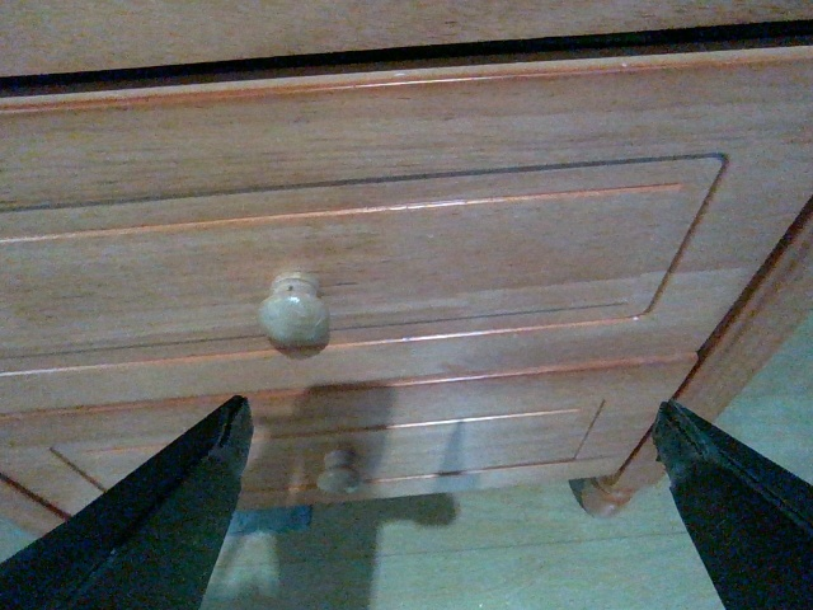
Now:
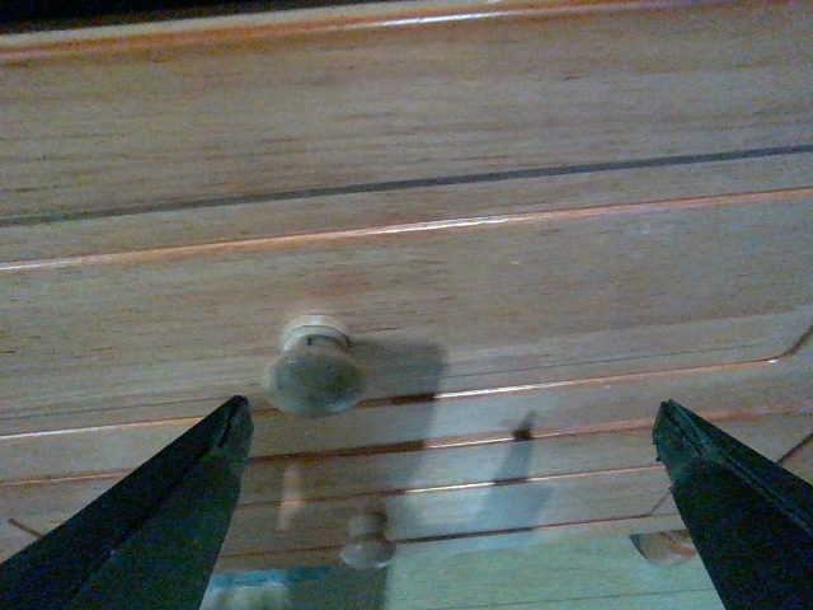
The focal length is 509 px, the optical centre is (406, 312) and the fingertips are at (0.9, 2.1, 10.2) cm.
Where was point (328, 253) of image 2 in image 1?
[303, 227]
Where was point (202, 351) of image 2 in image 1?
[216, 298]
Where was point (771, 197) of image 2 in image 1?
[597, 194]
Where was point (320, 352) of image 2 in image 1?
[299, 295]
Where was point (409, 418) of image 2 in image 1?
[368, 359]
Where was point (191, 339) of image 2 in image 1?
[208, 289]
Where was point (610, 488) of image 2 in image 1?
[536, 430]
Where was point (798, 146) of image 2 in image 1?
[605, 161]
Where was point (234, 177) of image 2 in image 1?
[242, 175]
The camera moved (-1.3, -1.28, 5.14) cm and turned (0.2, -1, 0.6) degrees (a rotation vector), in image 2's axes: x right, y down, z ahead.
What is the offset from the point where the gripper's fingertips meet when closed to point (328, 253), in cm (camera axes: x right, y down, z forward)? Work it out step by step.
Same point in image 1: (303, 227)
Lens distortion: small
Corrected for the turn = (303, 227) rotated by (-0.2, 1, -0.6) degrees = (311, 230)
Parallax in y = 230 - 253 = -23 px
Pixels from centre = 230 - 312 = -82 px
Depth = (focal length × move down - pixels from centre × move ahead) / parallax = (509 × (-1.28) - (-82) × 5.14) / (-23) = (-651.52 - (-421.48)) / (-23) = -230.04 / (-23) = 10.0 cm
Right of the camera = (x - centre x) × depth / focal length = (328 - 406) × 10.0 / 509 = -1.5 cm
Down from the camera = (y - centre y) × depth / focal length = (253 - 312) × 10.0 / 509 = -1.2 cm
From the fingertips = (right, down, depth) - fingertips = (-1.5, -1.2, 10.0) - (0.9, 2.1, 10.2) = (-2.4, -3.3, -0.2) cm
Between the fingers? no
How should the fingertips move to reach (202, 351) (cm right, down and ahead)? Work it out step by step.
Same point in image 1: (216, 298)
Lens distortion: small
Corrected for the turn = (216, 298) rotated by (-0.2, 1, -0.6) degrees = (226, 302)
Parallax in y = 302 - 351 = -49 px
Pixels from centre = 302 - 312 = -10 px
Depth = (focal length × move down - pixels from centre × move ahead) / parallax = (509 × (-1.28) - (-10) × 5.14) / (-49) = (-651.52 - (-51.4)) / (-49) = -600.12 / (-49) = 12.2 cm
Right of the camera = (x - centre x) × depth / focal length = (202 - 406) × 12.2 / 509 = -4.9 cm
Down from the camera = (y - centre y) × depth / focal length = (351 - 312) × 12.2 / 509 = 0.9 cm
From the fingertips = (right, down, depth) - fingertips = (-4.9, 0.9, 12.2) - (0.9, 2.1, 10.2) = (-5.8, -1.2, 2.0) cm
Between the fingers? no
